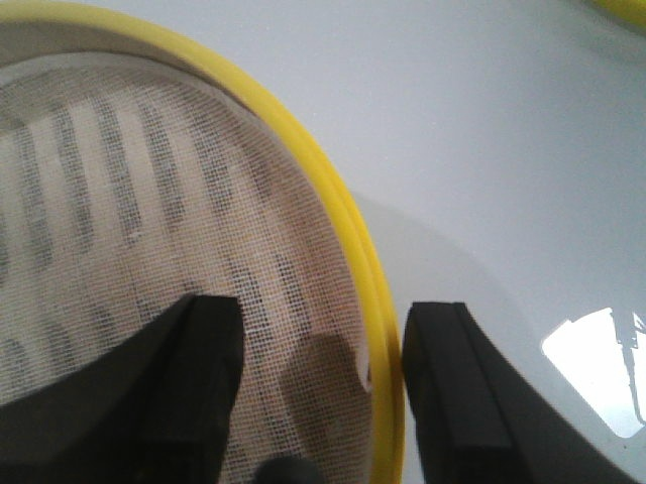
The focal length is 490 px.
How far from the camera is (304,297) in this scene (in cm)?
14.7

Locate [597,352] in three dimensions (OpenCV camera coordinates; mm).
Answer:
(125, 61, 229)

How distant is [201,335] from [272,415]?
59 mm

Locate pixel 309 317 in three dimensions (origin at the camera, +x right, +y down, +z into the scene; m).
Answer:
(-0.004, 0.029, 0.147)

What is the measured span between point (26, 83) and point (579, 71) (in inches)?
9.71

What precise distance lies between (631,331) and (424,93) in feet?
0.49

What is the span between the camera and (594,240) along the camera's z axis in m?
0.24

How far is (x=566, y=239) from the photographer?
0.787 ft

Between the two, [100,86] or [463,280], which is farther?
[463,280]

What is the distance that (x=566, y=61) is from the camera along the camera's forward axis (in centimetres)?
25.6

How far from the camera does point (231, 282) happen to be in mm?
152

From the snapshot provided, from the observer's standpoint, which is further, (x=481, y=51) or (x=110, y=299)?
(x=481, y=51)

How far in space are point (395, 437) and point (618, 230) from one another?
17.7 cm

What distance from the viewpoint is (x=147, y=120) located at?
158 millimetres

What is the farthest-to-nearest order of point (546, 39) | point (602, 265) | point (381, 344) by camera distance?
point (546, 39) > point (602, 265) > point (381, 344)

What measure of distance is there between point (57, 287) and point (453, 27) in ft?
0.74

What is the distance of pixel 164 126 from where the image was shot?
0.516 feet

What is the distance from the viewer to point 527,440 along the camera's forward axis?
0.07 metres

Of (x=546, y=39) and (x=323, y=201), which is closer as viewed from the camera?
(x=323, y=201)

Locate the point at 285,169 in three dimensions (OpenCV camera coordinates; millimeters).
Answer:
(-11, -14, 143)

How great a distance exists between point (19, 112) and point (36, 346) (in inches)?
3.04

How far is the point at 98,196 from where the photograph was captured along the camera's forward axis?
162mm

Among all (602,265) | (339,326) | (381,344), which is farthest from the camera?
(602,265)
